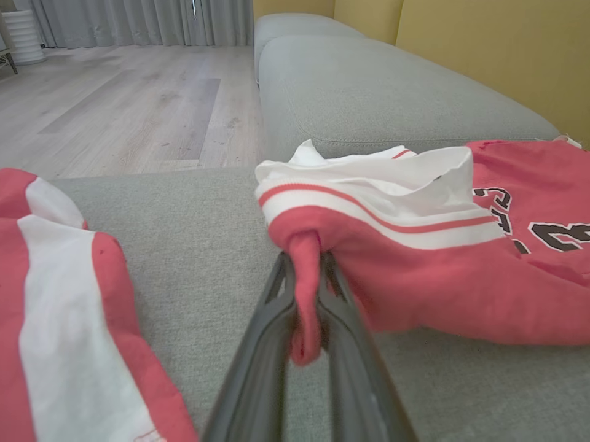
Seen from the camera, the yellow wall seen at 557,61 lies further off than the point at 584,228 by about 15.5 inches.
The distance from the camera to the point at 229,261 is 7.9 inches.
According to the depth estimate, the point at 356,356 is 2.5 inches from the camera.
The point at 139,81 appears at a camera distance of 77.8 inches.
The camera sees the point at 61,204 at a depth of 7.7 inches.
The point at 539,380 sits 5.4 inches from the camera.
